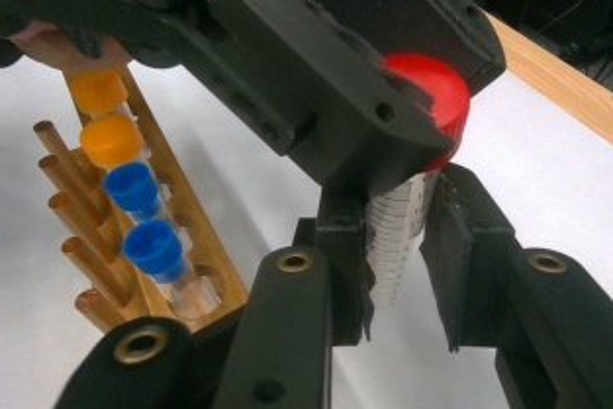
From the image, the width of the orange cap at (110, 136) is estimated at 2.0 centimetres.
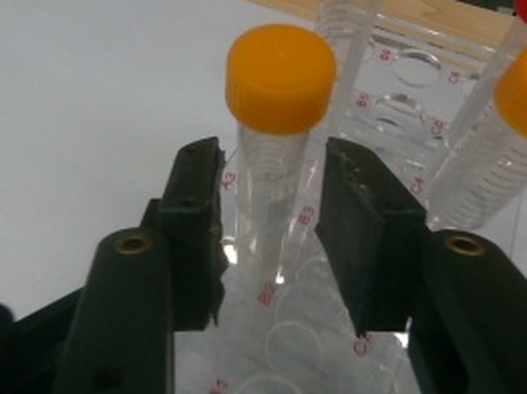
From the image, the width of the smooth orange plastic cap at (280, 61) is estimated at 1.9 centimetres.
